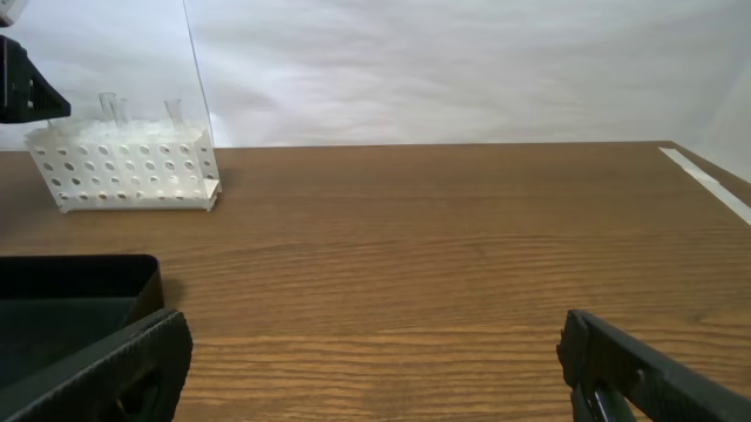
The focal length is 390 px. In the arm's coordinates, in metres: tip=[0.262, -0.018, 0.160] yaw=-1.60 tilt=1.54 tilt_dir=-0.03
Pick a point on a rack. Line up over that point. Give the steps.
Rack: pixel (127, 170)
Where the gripper would land: below the image
Offset right in the image ≈ -0.290 m
Offset up in the image ≈ 0.327 m
Image right, in the arm's axes = (cos(yaw), sin(yaw)) = (cos(-1.60), sin(-1.60)) = (-0.029, -1.000)
Image up, in the arm's axes = (-sin(yaw), cos(yaw)) = (1.000, -0.029)
Move = offset right * image right + offset up * image up = -0.290 * (-0.029, -1.000) + 0.327 * (1.000, -0.029) = (0.335, 0.281) m
Goal = tip + move = (0.262, -0.018) + (0.335, 0.281) = (0.597, 0.263) m
Distance to move = sqrt(0.335^2 + 0.281^2) = 0.437 m
Lined up before the move (within 0.02 m)? 0.437 >= 0.02, so no
